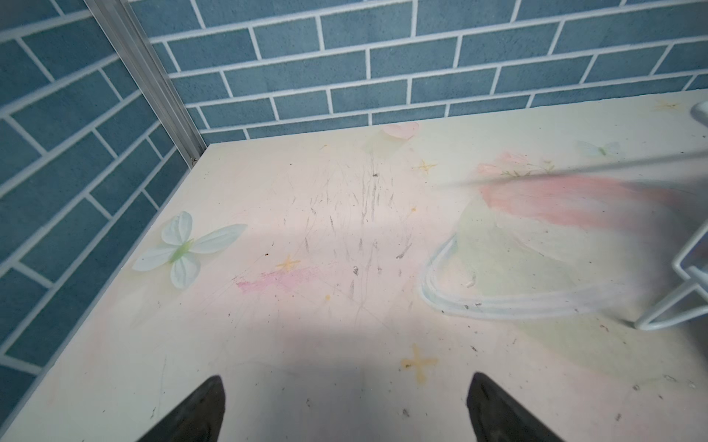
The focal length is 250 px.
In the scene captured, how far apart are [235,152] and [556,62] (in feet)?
1.601

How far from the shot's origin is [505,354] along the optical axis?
0.165m

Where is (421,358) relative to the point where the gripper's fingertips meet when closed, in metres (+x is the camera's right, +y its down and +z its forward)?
(0.054, 0.024, 0.076)

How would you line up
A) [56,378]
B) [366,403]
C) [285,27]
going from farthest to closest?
[285,27] > [56,378] > [366,403]

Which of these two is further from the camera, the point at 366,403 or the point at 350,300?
the point at 350,300

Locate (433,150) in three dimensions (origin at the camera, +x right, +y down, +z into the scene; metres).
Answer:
(0.118, -0.112, 0.327)

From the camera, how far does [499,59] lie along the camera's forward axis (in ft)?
1.151

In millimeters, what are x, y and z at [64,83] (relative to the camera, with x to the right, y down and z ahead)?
(-317, -170, 282)

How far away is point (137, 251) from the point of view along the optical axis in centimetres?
28.7

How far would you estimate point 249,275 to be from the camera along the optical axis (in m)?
0.238

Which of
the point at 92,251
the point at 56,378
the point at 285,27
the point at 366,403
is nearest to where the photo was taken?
the point at 366,403

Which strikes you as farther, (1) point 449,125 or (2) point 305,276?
(1) point 449,125

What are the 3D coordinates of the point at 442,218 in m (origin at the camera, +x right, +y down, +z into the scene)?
(0.099, -0.021, 0.250)

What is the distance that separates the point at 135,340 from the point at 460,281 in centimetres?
27.7

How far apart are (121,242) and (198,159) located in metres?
0.179

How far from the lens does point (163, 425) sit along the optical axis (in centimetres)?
6.4

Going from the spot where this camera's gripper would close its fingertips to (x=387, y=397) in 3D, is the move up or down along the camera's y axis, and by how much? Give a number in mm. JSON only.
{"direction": "down", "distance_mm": 42}

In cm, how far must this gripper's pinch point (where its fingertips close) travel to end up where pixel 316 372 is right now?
8.9

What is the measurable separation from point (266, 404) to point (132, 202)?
33.8 cm

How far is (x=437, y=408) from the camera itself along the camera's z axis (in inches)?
5.94

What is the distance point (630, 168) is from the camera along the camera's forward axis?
0.262 m

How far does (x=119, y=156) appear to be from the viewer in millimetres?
332

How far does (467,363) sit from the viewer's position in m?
0.164

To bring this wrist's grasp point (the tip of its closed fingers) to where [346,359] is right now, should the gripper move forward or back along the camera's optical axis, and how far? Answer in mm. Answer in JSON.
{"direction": "forward", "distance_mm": 82}

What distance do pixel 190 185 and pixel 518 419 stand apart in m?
0.416

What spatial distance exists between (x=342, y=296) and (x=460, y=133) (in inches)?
11.00
